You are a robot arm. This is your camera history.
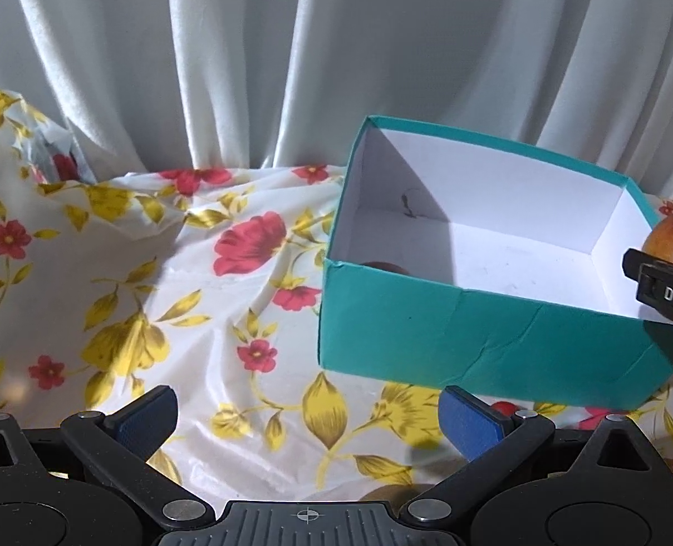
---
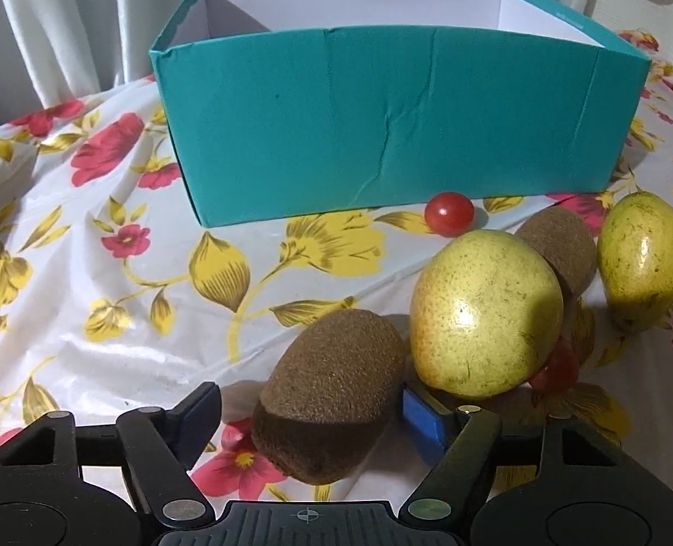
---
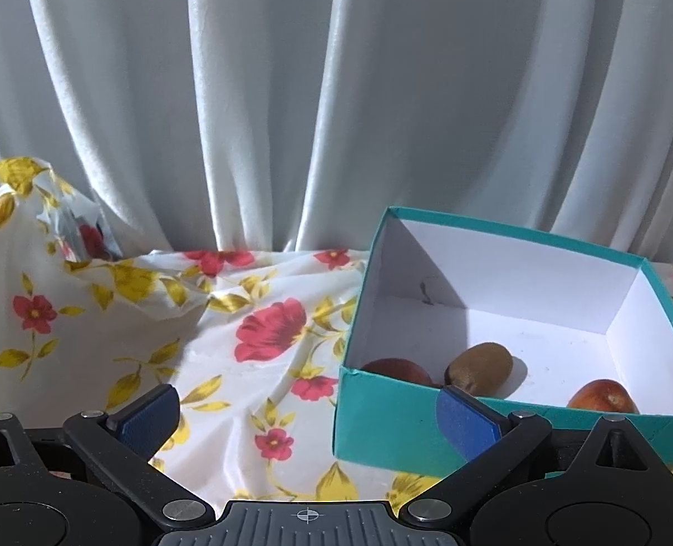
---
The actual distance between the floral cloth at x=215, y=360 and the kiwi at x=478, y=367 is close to 23.3 centimeters.
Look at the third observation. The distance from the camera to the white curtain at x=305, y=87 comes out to 38.6 centimeters.
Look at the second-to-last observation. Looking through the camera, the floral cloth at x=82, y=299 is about 19.5 centimeters away.
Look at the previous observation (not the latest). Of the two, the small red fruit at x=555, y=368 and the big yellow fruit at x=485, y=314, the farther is the small red fruit.
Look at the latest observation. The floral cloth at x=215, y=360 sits 36.6 centimeters from the camera.
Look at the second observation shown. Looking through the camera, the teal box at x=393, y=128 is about 19.9 centimeters away.
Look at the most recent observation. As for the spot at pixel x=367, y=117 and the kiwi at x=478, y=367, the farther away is the spot at pixel x=367, y=117.
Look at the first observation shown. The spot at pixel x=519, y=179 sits 37.9 centimeters from the camera.
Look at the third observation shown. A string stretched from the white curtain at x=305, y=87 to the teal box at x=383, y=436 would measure 32.5 centimeters.
